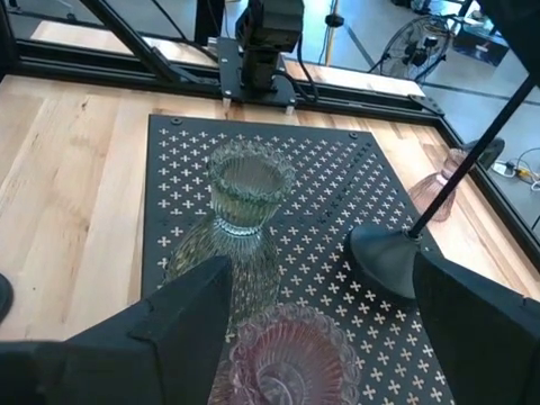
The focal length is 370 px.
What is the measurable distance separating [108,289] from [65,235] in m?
0.078

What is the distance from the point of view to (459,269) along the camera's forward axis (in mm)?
88

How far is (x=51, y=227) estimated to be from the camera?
14.90 inches

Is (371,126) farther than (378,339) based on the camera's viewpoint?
Yes

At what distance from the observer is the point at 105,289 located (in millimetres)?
346

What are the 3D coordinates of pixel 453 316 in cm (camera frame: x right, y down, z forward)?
(4.3, 2.6, 8.2)

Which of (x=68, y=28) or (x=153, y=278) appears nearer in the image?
(x=153, y=278)

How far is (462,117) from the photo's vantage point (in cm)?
273.2

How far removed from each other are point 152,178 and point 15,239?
0.193 metres

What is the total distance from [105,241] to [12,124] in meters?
0.222

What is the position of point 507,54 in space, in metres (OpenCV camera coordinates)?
(2.750, -1.708, 4.028)

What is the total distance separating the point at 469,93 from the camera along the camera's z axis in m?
3.071

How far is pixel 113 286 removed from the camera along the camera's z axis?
34.9 centimetres

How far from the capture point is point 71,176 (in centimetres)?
43.0

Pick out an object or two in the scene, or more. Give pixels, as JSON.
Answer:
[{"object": "olive-green glass holder", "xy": [250, 192]}]

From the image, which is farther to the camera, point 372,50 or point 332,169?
point 372,50

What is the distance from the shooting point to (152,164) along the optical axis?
277 mm

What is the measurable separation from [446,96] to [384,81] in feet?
8.282
